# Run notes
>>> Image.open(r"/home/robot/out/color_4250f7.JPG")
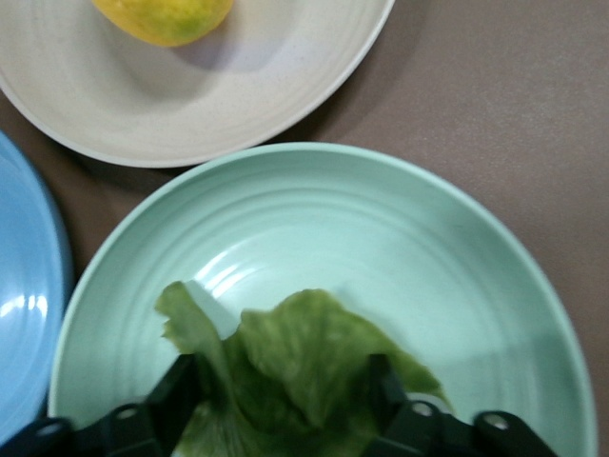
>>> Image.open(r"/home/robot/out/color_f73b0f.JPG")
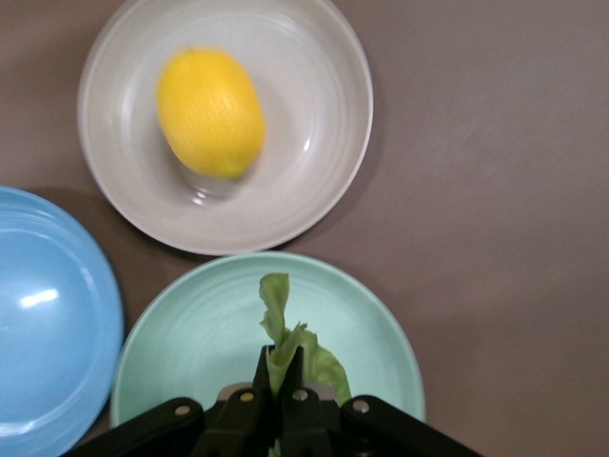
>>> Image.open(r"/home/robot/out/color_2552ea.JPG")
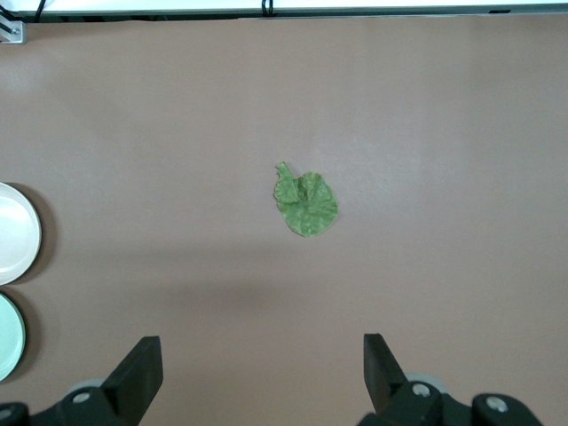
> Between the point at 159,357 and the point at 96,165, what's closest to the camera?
The point at 159,357.
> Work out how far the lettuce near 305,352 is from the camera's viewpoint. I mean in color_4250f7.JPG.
5.7in.
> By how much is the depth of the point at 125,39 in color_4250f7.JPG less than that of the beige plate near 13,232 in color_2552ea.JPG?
18.1in.
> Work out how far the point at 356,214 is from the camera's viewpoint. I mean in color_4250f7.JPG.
5.8in.
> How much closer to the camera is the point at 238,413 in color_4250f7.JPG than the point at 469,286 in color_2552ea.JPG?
19.0in.
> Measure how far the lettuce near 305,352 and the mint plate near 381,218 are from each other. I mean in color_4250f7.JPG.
2.4in.
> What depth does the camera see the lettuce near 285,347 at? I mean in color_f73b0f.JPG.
5.9in.
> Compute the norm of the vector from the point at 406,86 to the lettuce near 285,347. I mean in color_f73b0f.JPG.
8.0in.
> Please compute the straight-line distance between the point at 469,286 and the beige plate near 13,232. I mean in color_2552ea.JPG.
33.7in.
